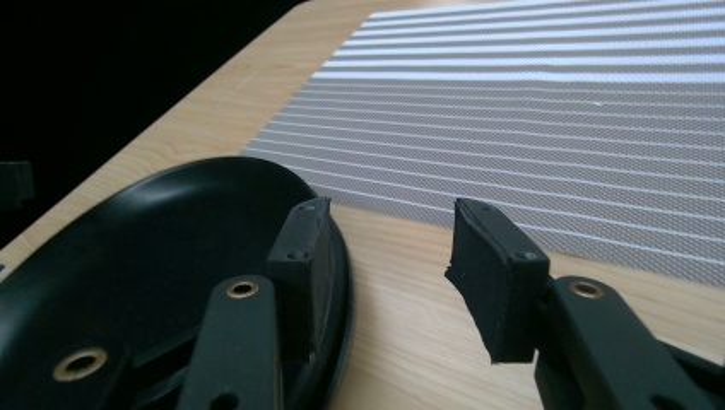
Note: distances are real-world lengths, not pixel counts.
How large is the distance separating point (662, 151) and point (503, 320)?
0.650 ft

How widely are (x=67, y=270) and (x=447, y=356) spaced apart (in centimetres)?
23.6

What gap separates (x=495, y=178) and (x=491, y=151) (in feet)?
0.084

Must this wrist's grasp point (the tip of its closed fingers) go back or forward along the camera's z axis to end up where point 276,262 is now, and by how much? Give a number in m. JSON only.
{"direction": "back", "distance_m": 0.040}

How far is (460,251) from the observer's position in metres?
0.096

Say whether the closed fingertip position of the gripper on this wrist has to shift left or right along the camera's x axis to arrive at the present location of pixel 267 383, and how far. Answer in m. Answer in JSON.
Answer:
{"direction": "left", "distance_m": 0.021}

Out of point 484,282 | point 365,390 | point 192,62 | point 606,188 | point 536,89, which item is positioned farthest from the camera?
point 192,62

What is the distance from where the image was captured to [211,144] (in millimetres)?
358

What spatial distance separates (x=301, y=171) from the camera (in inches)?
11.31

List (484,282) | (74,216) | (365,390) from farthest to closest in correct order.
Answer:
(74,216)
(365,390)
(484,282)

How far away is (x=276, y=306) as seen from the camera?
2.63 inches

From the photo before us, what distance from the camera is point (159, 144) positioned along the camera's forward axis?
389 mm

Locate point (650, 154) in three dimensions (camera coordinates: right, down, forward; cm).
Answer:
(16.2, -2.8, 20.7)

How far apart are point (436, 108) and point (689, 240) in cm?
17.9

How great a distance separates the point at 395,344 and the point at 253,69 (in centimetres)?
39.1

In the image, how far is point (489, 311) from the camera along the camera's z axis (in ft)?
0.265

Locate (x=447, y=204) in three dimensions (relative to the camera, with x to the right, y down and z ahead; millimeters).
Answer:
(51, 0, 224)

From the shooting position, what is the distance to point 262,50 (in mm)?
490

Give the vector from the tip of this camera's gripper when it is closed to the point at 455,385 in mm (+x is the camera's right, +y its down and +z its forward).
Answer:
(31, 70, 45)

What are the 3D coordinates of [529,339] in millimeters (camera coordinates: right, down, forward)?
(35, 28, 76)

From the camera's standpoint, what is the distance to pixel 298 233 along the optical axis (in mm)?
84

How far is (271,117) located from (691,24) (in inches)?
13.61

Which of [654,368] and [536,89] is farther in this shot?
[536,89]

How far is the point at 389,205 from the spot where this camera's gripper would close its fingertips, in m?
0.125

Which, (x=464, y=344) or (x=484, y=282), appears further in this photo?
(x=464, y=344)

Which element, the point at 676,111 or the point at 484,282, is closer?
the point at 484,282

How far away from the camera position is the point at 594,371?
52 millimetres
